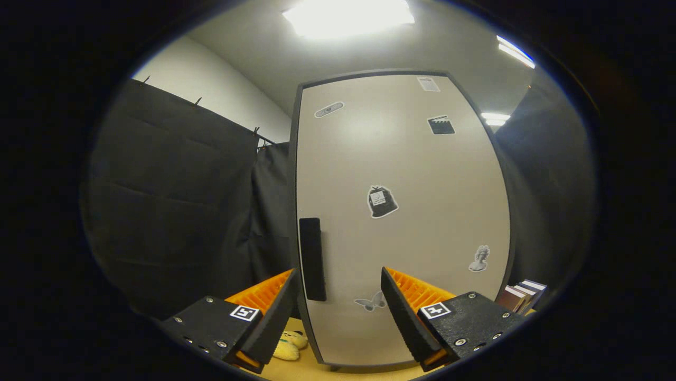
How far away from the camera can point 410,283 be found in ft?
0.360

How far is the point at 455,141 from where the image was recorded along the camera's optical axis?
8.80 inches

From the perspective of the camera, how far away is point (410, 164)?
0.788ft

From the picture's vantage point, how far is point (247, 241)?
93.6cm

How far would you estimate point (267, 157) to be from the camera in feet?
3.581

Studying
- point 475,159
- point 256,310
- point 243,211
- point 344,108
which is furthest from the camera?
point 243,211

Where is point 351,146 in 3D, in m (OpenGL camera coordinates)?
(0.022, 0.092, -0.273)

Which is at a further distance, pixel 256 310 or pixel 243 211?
pixel 243 211

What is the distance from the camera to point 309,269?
214mm

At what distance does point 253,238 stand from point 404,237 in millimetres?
992

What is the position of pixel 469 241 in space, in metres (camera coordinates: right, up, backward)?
(0.200, -0.081, -0.192)

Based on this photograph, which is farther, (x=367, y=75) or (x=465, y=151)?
(x=367, y=75)

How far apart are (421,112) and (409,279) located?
0.299m

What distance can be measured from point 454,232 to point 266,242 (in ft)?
3.273

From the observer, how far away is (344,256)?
240 millimetres

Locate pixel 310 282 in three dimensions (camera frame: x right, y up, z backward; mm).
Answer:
(-40, -142, -208)

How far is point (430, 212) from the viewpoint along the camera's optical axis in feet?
0.719

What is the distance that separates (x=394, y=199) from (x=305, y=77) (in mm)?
2803

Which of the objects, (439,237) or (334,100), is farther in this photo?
(334,100)

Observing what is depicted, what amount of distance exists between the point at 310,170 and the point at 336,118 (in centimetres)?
12.8

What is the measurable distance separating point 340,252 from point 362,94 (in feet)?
1.124

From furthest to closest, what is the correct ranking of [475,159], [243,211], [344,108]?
1. [243,211]
2. [344,108]
3. [475,159]

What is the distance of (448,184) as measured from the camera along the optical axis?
0.218m
